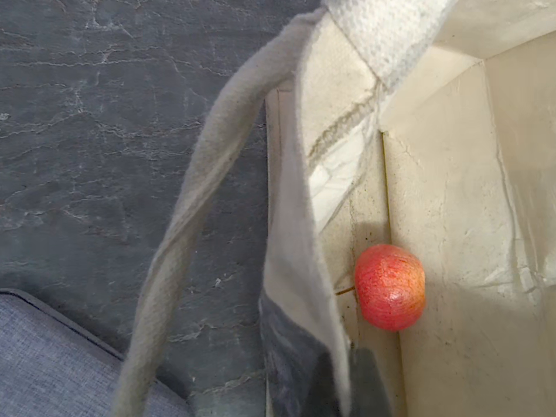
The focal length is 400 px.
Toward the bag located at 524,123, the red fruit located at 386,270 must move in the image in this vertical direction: up.
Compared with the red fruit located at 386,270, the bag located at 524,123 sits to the right in the photo.
